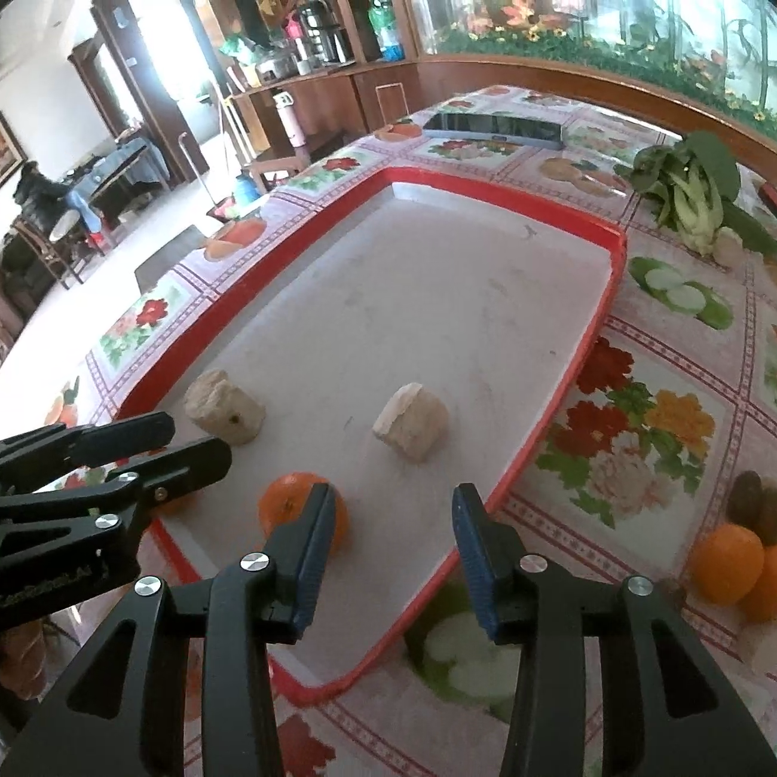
[request] Looking from the camera, should the label 'the orange at (280, 505) is on the left of the beige chunk at (413, 419)' be rejected?
[A] yes [B] no
[reply] [B] no
[request] After a 180-degree roll of the camera about its lens axis, is the orange at (280, 505) pictured to the left or right of the beige chunk at (413, 419)?
[A] right [B] left
[reply] [A] right
